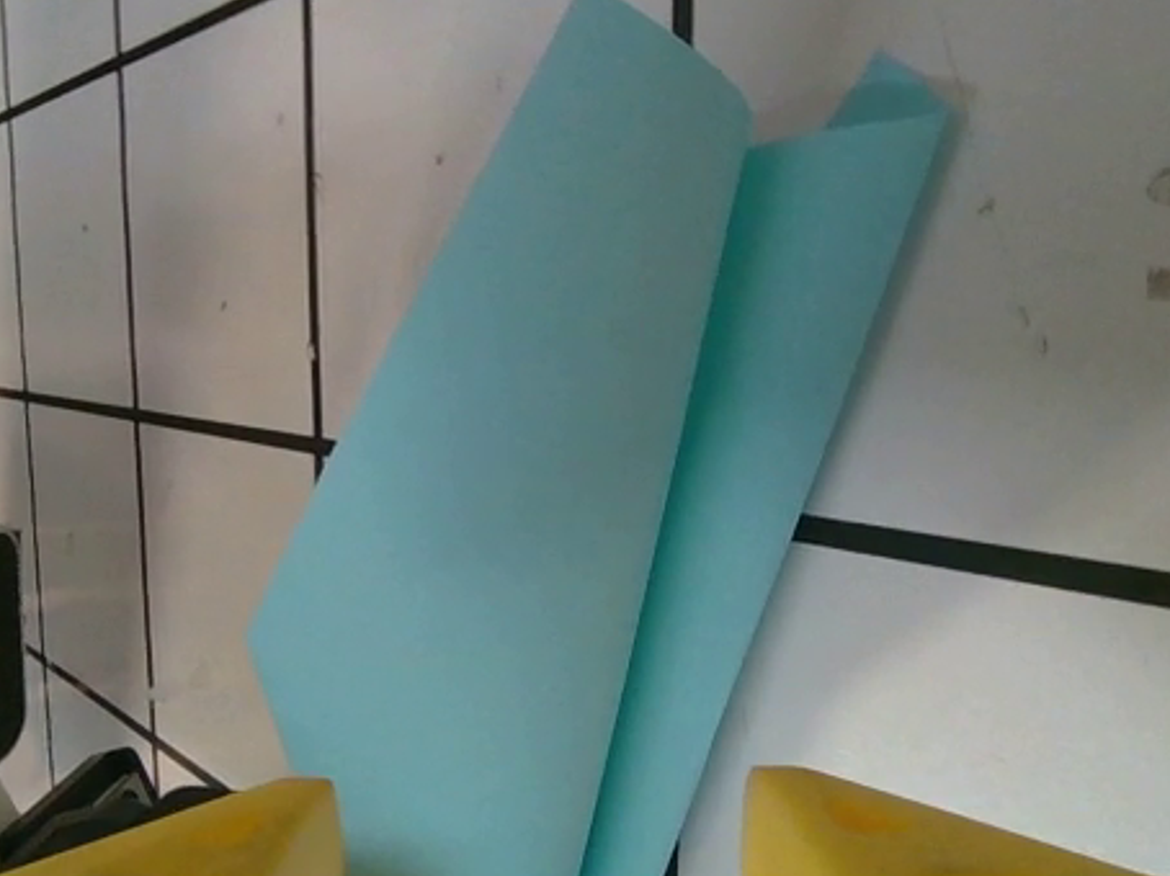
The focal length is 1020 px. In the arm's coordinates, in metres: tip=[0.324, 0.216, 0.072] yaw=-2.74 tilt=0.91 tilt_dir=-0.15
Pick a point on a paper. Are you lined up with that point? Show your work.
Paper: at (444, 632)
Where the gripper would land if it went straight down: (868, 698)
Offset right in the image: about -0.041 m
Offset up in the image: about 0.009 m
Image right, in the arm's axes = (cos(yaw), sin(yaw)) = (cos(-2.74), sin(-2.74)) = (-0.920, -0.391)
Image up, in the arm's axes = (-sin(yaw), cos(yaw)) = (0.391, -0.920)
Move = offset right * image right + offset up * image up = -0.041 * (-0.920, -0.391) + 0.009 * (0.391, -0.920) = (0.041, 0.008) m
New position = tip + move = (0.324, 0.216) + (0.041, 0.008) = (0.365, 0.224) m
Length of the move = sqrt(0.041^2 + 0.008^2) = 0.042 m
Lined up (within 0.02 m)? 0.042 >= 0.02, so no
